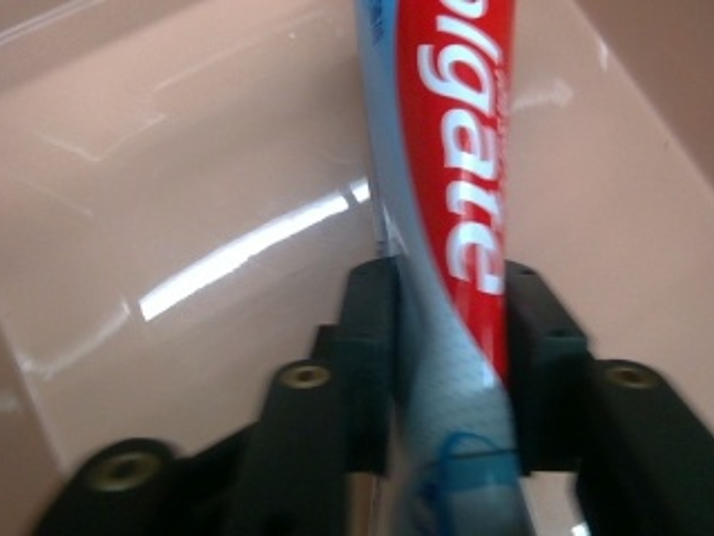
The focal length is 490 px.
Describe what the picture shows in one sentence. A black gripper is positioned around a red and whitish Colgate tube in a glossy tan container.
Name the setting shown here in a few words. Inside a shiny tan bin
checking depth order, the surface at column 349, row 139 or the surface at column 128, row 454 nearer the camera? surface at column 128, row 454
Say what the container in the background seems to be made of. It seems to be made of smooth, glossy plastic.
distance camera the toothpaste tube seen at column 454, row 188
(Unit: cm) 8.1
Find the distance between the surface at column 460, row 291 and the camera. (Unit: cm) 8.0
